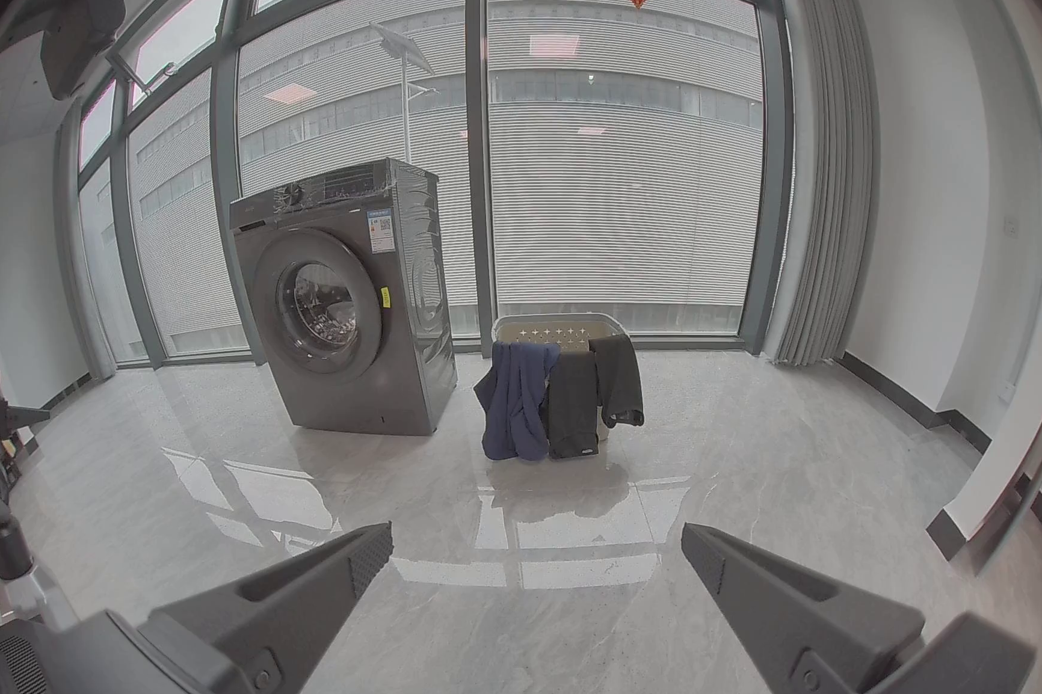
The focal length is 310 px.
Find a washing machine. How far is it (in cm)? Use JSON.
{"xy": [342, 260], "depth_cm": 72.3}
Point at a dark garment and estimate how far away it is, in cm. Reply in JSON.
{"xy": [618, 375], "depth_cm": 78.6}
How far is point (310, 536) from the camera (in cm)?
63.6
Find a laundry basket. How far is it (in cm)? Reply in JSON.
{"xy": [570, 330], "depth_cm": 103.6}
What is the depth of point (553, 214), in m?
1.395
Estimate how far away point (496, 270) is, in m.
1.521
